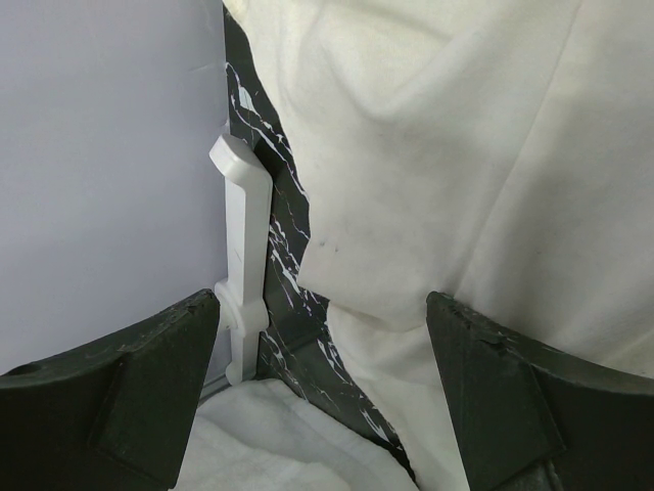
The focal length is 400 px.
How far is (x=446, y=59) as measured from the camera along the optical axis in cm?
10.7

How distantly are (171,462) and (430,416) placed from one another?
0.111 metres

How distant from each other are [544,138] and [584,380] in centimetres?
5.6

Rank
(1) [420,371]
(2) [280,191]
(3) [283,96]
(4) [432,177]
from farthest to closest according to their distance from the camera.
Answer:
(2) [280,191]
(3) [283,96]
(1) [420,371]
(4) [432,177]

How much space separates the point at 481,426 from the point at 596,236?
0.055 metres

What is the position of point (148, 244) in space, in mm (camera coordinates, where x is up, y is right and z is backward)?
(3, -134, -296)

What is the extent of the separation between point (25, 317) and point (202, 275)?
13.0 centimetres

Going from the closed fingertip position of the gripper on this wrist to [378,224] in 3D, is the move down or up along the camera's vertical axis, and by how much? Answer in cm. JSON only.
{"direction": "up", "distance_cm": 2.9}

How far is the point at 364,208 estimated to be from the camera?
6.44 inches

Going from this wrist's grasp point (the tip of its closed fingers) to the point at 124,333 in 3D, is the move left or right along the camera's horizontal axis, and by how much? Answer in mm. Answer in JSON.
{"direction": "left", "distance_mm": 48}

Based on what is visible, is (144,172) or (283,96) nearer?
(283,96)

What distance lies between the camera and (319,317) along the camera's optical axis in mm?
260

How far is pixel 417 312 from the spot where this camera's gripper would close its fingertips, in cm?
3.8

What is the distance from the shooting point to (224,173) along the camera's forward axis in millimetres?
222

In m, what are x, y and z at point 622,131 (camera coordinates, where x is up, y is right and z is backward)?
(0.024, 0.061, -0.082)

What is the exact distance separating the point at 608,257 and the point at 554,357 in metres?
0.029

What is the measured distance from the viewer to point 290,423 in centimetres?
33.4

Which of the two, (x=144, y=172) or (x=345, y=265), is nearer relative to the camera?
(x=345, y=265)

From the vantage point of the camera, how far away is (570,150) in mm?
91

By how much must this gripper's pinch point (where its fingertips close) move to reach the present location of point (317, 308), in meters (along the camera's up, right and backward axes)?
(-0.019, -0.005, -0.108)

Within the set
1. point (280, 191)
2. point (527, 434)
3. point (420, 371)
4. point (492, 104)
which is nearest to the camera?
point (527, 434)

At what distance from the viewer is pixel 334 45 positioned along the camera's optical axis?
0.140m

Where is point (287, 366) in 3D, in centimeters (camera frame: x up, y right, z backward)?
(-10.8, -3.8, -36.6)

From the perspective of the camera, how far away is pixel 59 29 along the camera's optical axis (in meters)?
0.183

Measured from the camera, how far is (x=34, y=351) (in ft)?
0.965

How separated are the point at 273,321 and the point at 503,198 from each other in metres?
0.270

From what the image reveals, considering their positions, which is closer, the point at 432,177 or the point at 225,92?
the point at 432,177
